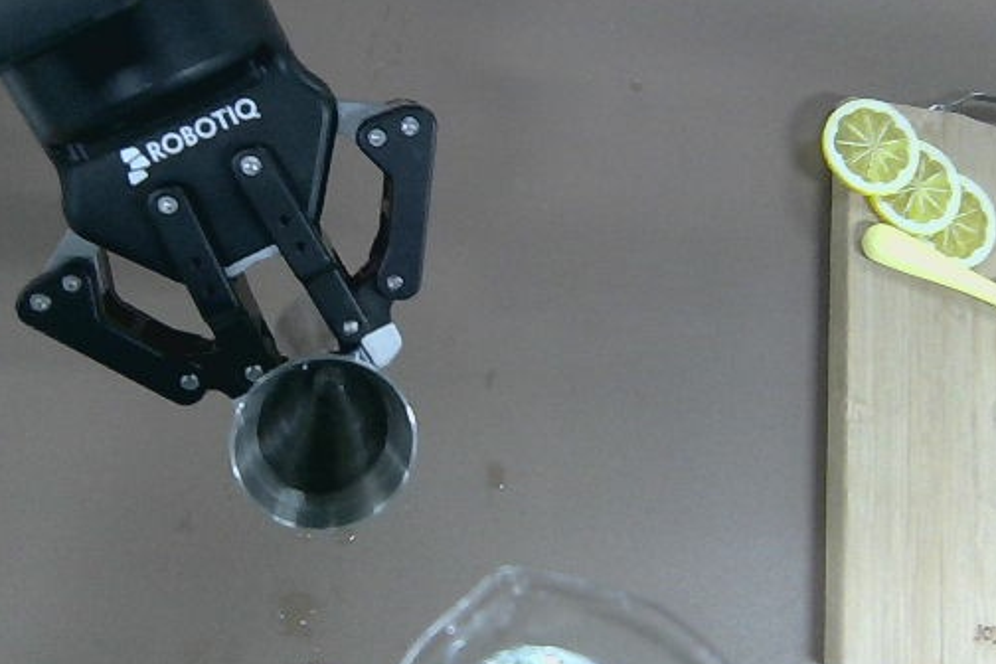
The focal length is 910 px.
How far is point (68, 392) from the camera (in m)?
0.44
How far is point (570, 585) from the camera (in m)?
0.49
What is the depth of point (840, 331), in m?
0.53
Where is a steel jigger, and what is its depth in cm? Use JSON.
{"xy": [325, 427], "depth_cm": 26.0}
